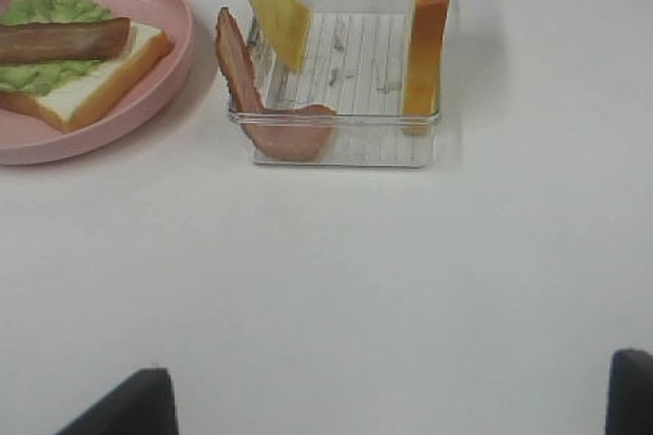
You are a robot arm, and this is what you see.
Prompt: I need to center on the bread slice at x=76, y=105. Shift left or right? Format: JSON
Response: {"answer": "left"}

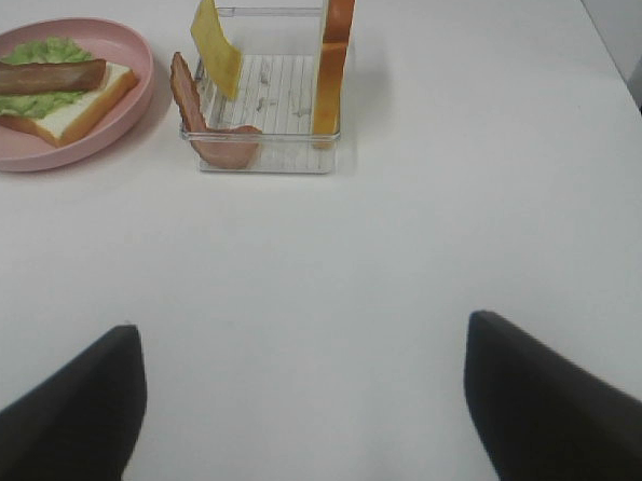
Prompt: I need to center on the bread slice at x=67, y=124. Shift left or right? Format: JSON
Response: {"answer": "left"}

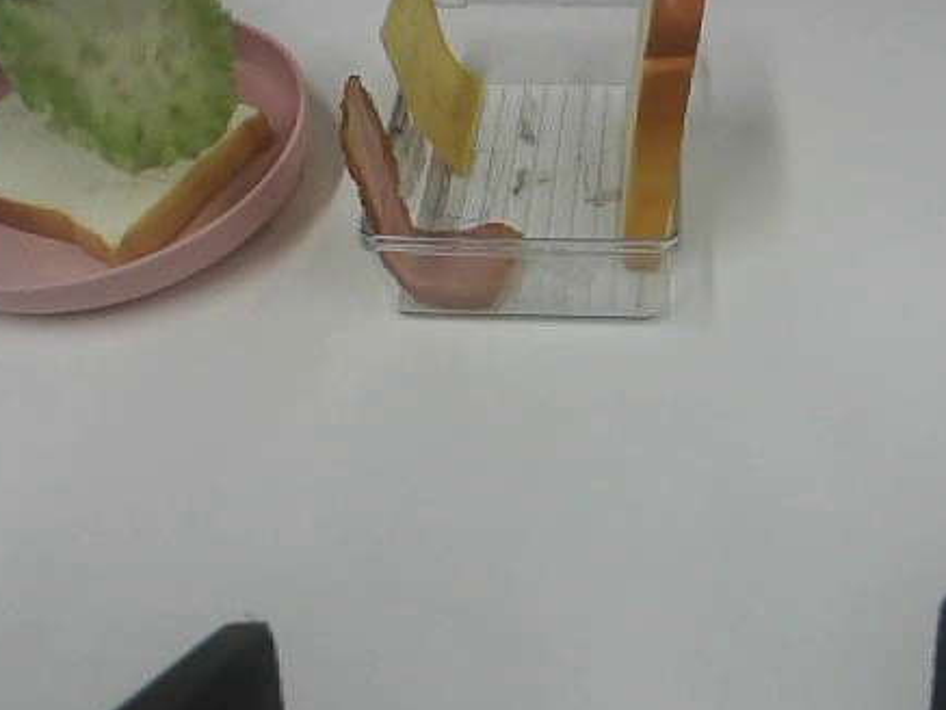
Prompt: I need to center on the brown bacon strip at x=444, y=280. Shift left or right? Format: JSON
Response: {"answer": "left"}

